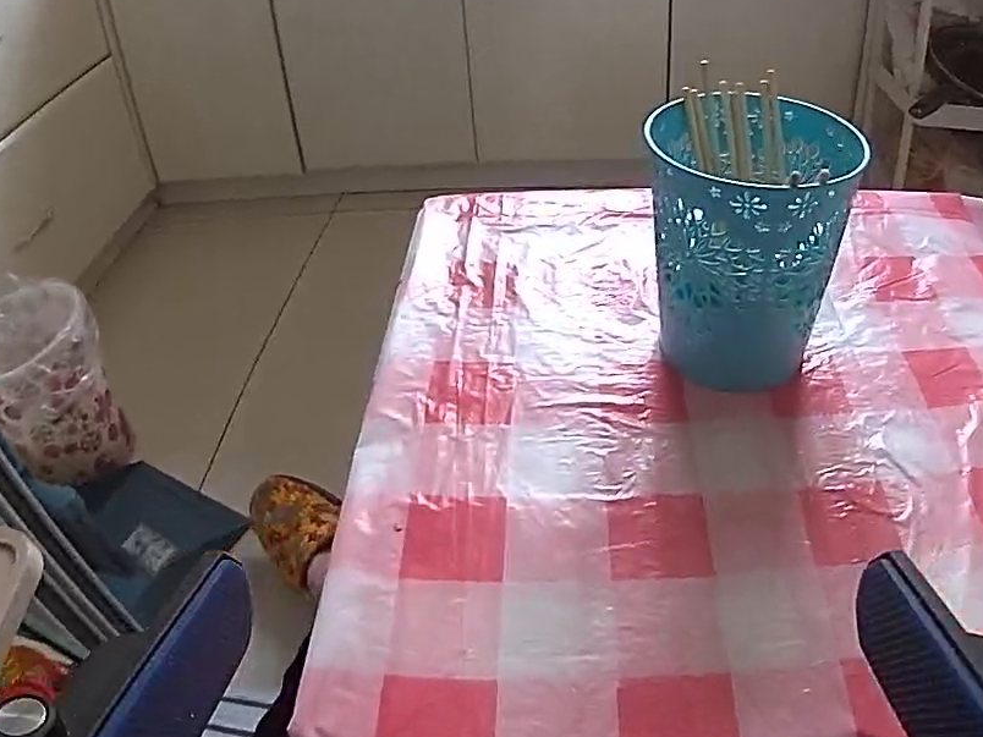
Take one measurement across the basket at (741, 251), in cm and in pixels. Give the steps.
True size ~ 10.7 cm
Edge pixels: (657, 248), (840, 243)
Size in the image = sqrt((840 - 657)**2 + (248 - 243)**2) = 183 px
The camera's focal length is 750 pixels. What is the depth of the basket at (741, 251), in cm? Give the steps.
Distance = focal length * true size / size in the image = 750 * 10.7 / 183 = 43.9 cm
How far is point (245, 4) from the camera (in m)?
1.23
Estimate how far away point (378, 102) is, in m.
1.38
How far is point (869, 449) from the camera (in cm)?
43.3
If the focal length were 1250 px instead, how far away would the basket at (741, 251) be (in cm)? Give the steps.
Distance = focal length * true size / size in the image = 1250 * 10.7 / 183 = 73.1 cm
